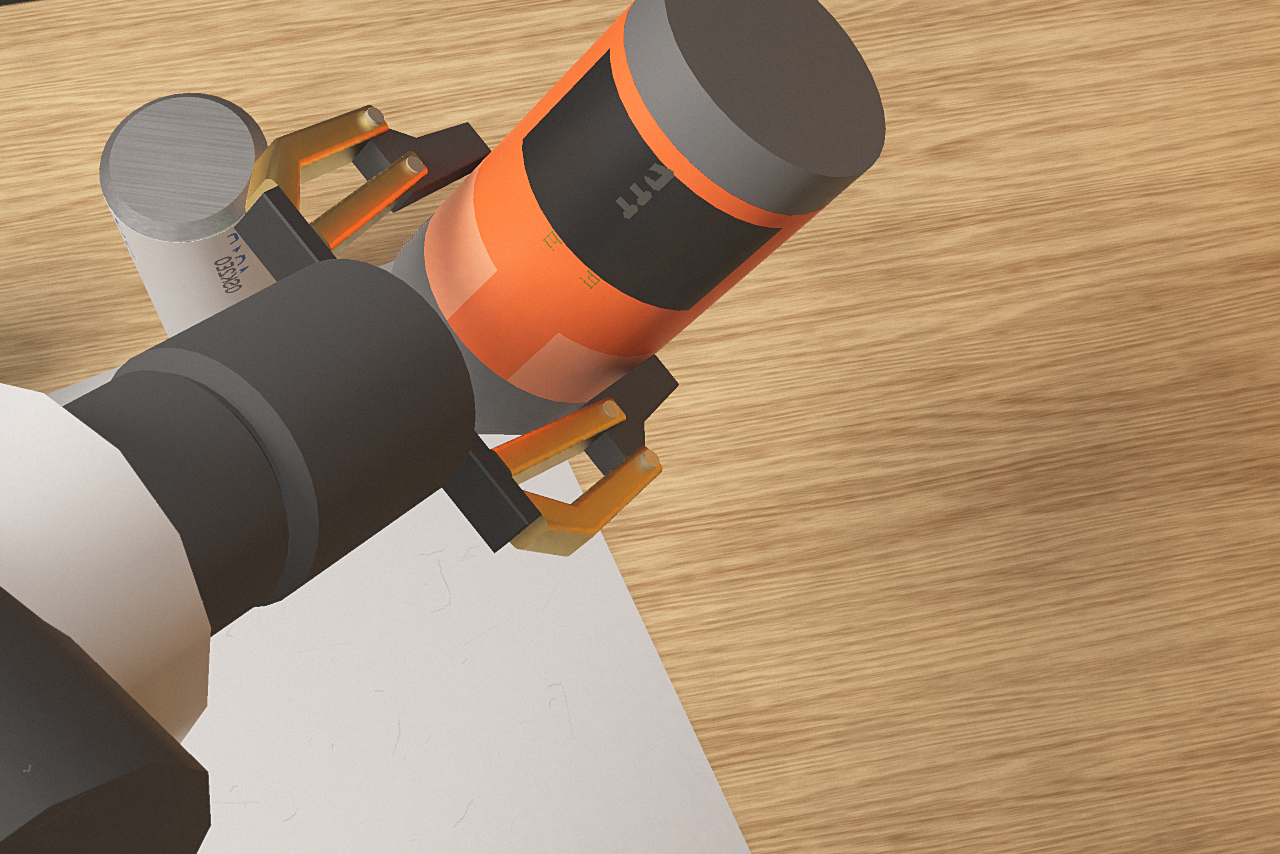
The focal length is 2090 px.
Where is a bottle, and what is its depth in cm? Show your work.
Pixel: (641, 195)
Endpoints: (544, 96), (718, 298)
Size in pixels = √((718 - 544)² + (298 - 96)²) = 267 px
Actual size ≈ 6.2 cm
Depth = focal length × actual size / size in pixels = 2090 × 6.2 / 267 = 48.5 cm
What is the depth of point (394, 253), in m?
0.79
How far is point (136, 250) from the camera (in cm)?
66.2
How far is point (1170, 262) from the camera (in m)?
0.79
